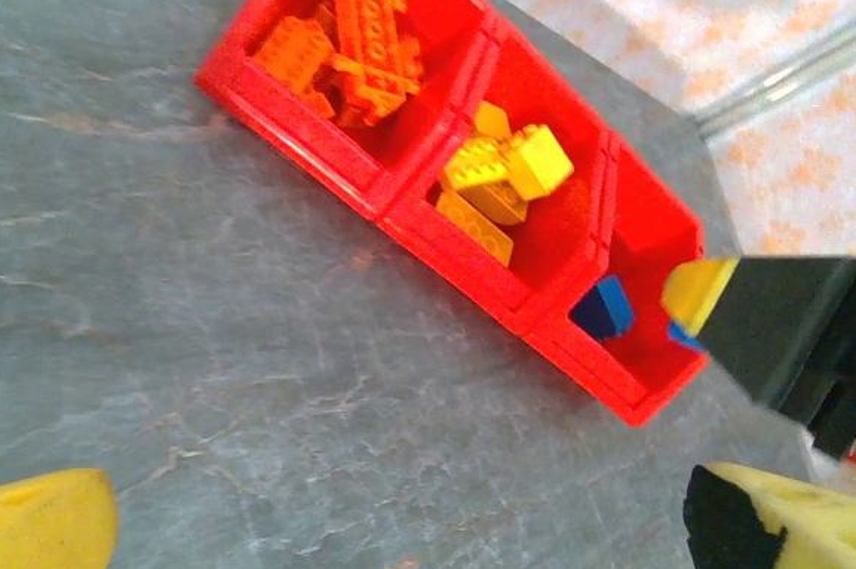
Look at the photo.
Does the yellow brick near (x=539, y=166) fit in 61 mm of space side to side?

Yes.

